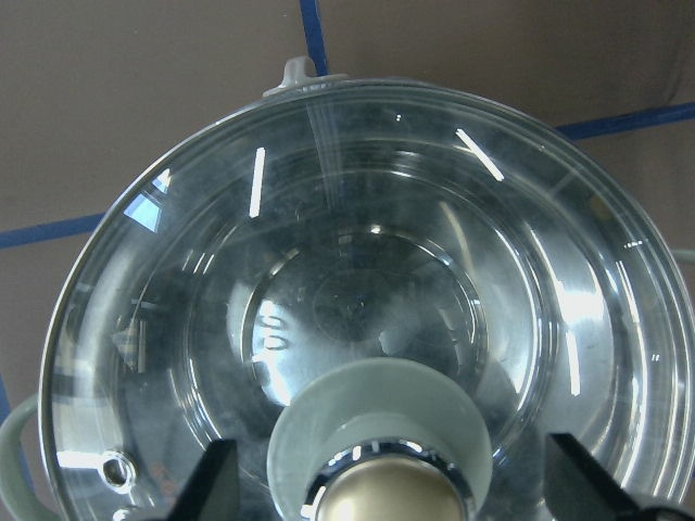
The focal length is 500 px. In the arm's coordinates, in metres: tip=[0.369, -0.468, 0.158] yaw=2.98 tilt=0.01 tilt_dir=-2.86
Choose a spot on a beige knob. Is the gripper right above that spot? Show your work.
Beige knob: pixel (389, 487)
Going straight down, the gripper lands at: (388, 445)
Error right in the picture ~ -0.003 m
Error up in the picture ~ 0.006 m (as if seen from straight overhead; perspective puts the point's pixel below the landing spot)
Picture right, in the arm's axes = (cos(yaw), sin(yaw)) = (cos(2.98), sin(2.98)) = (-0.987, 0.161)
Picture up, in the arm's axes = (-sin(yaw), cos(yaw)) = (-0.161, -0.987)
Move = error right * picture right + error up * picture up = -0.003 * (-0.987, 0.161) + 0.006 * (-0.161, -0.987) = (0.002, -0.006) m
New position = tip + move = (0.369, -0.468) + (0.002, -0.006) = (0.371, -0.474) m
Distance to move = sqrt(0.002**2 + (-0.006)**2) = 0.006 m
Lined up (within 0.02 m)? 0.006 < 0.02, so yes
